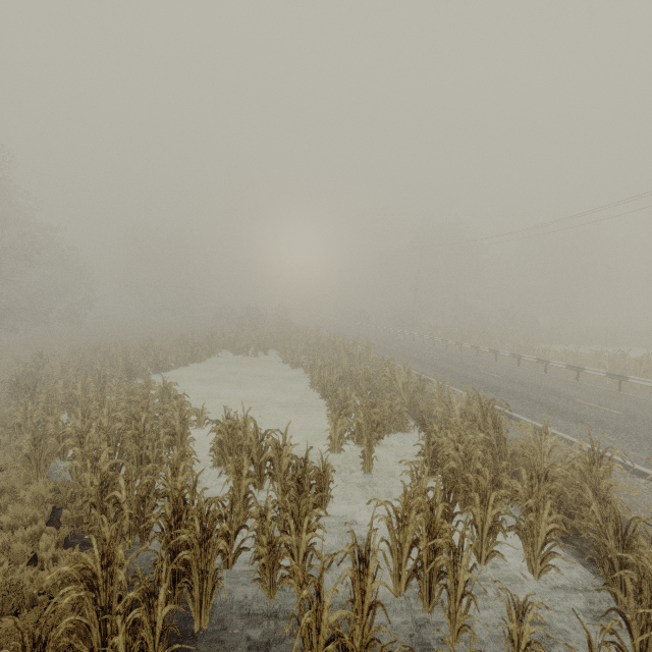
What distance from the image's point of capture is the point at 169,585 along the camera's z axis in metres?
4.91

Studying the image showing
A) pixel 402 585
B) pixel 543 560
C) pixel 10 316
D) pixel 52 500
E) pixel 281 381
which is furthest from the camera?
pixel 10 316

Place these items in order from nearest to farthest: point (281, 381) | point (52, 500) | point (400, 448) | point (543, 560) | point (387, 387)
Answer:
point (543, 560) < point (52, 500) < point (400, 448) < point (387, 387) < point (281, 381)

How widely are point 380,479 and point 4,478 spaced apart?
939 centimetres

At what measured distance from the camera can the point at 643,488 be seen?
778 centimetres

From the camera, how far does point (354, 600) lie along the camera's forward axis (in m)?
4.04

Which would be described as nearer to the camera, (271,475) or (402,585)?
(402,585)

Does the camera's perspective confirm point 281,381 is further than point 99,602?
Yes

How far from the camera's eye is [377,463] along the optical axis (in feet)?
33.2

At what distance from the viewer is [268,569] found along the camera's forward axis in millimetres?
5008

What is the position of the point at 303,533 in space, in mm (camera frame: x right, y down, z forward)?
(-358, 3242, 5098)

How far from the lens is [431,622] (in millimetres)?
4855

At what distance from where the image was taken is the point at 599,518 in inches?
222

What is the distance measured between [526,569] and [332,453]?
540cm

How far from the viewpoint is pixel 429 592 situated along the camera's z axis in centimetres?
494

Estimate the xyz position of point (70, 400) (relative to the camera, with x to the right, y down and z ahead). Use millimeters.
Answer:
(-9730, 2855, 12430)

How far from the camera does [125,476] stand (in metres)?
6.19

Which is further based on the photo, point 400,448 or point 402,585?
point 400,448

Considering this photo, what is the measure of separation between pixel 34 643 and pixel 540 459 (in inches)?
375
